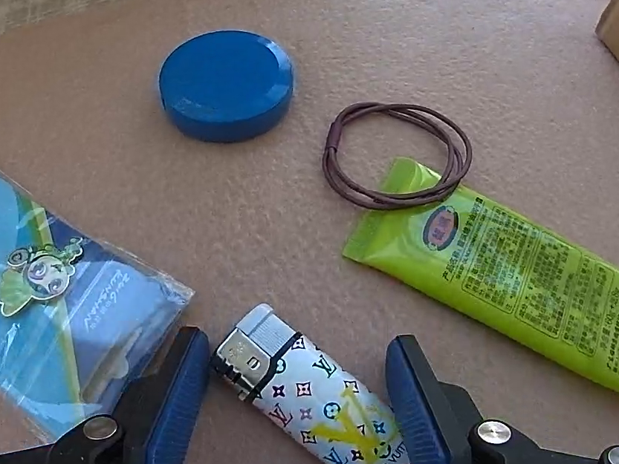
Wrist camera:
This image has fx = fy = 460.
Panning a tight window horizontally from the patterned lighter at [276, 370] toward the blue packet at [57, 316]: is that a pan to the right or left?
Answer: left
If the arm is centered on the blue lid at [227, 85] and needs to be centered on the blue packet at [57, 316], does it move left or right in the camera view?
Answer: left
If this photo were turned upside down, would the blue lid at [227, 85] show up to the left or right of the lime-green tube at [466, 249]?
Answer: right
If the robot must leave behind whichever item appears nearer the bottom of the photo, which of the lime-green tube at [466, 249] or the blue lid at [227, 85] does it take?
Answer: the blue lid
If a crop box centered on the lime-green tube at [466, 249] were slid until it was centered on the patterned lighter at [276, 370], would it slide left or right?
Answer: left
